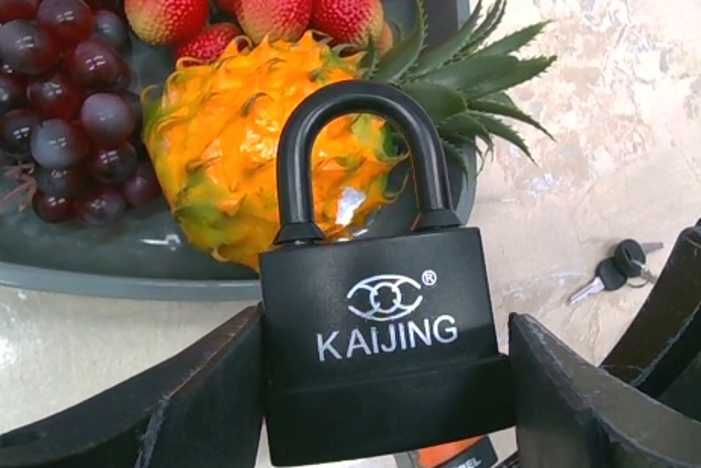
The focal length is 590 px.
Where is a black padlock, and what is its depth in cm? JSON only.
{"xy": [385, 364], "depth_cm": 13.0}
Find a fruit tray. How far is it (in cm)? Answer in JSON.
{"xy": [143, 258], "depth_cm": 29.0}
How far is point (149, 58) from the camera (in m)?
0.306
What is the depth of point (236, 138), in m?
0.225
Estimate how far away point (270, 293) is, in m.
0.130
